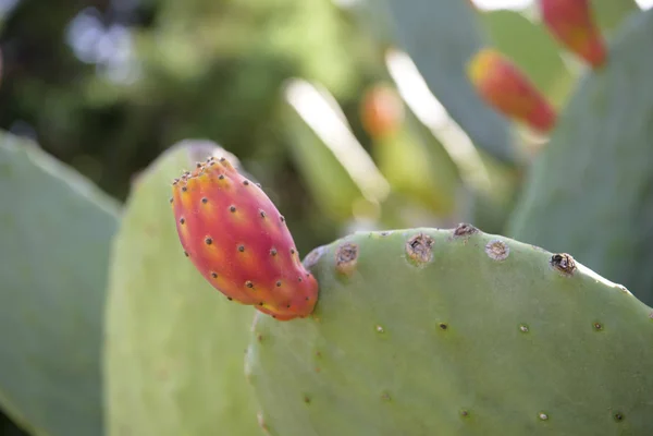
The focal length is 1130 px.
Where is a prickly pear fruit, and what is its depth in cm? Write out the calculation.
Position in the image: (241, 240)
Opposite edges: (184, 172), (302, 316)
Span in pixels = sqrt((302 - 184)^2 + (316 - 172)^2) = 186 px
Real span: about 7.5 cm
Distance from the camera = focal length * real span / span in pixels = 1130 * 7.5 / 186 = 45.6 cm
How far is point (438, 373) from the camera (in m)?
0.474
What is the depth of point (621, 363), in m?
0.466
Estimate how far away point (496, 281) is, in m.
0.464
